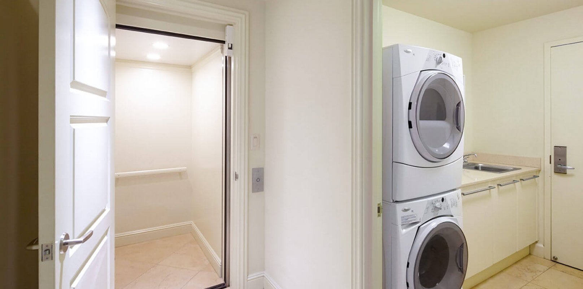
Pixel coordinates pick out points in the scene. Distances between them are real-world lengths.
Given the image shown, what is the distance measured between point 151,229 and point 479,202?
3.41 m

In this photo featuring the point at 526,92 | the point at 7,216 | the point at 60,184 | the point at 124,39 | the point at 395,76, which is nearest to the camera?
the point at 60,184

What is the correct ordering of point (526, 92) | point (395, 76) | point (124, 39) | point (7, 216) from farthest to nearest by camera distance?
point (526, 92)
point (124, 39)
point (395, 76)
point (7, 216)

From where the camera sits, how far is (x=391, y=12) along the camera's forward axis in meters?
2.59

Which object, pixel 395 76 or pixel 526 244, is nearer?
pixel 395 76

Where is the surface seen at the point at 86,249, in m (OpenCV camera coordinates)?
(-0.83, 0.42, 1.11)

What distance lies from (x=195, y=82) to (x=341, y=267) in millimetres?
2791

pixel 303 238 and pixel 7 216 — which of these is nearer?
pixel 7 216

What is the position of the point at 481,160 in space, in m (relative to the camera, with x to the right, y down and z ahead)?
(2.30, 0.19, 3.32)

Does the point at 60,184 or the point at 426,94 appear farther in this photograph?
the point at 426,94

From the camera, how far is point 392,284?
5.08 feet

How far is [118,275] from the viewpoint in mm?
2467

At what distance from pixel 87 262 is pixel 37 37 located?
3.34 feet

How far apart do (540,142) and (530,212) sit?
731mm

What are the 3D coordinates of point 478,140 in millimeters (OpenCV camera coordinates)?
(2306, -51, 3377)

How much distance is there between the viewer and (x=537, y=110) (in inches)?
113

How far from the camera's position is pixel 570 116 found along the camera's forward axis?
2.64 metres

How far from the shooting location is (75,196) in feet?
3.25

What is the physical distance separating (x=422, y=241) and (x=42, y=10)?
1.93 m

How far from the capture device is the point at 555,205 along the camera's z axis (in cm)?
276

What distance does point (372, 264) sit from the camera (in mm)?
1296

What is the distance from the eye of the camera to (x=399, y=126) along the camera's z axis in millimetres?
1542

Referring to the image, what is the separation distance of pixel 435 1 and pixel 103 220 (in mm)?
2956
